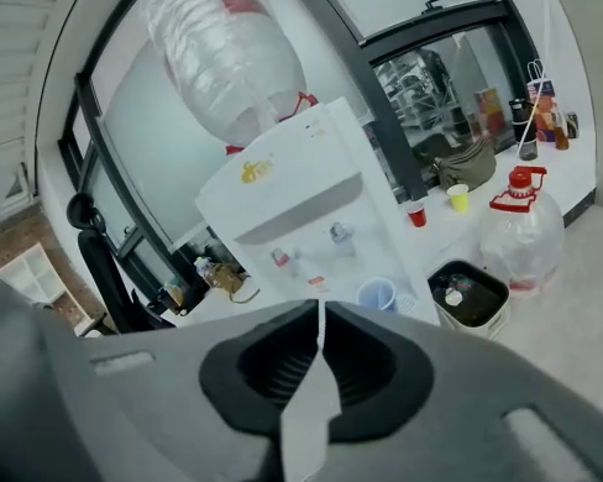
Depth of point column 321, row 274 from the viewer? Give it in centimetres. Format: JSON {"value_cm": 38.2}
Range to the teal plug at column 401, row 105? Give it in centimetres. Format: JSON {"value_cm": null}
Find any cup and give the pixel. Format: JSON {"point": [377, 294]}
